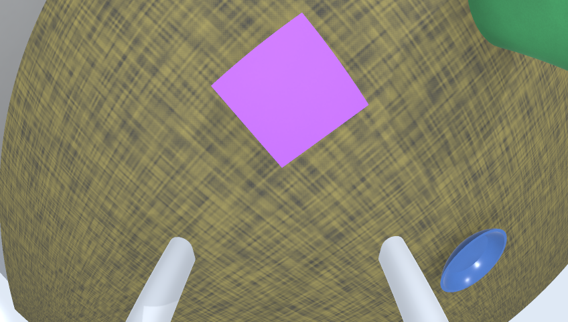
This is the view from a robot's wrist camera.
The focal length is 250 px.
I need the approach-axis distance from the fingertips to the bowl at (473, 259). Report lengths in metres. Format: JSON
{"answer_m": 0.044}

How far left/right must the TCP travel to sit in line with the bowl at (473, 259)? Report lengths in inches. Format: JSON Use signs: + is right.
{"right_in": 6.9}

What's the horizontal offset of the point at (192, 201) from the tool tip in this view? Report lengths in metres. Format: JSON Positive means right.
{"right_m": -0.058}

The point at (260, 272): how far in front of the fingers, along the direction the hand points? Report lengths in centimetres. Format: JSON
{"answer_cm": 4.3}

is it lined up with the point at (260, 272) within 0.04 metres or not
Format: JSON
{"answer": false}

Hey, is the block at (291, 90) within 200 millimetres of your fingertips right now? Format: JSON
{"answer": true}

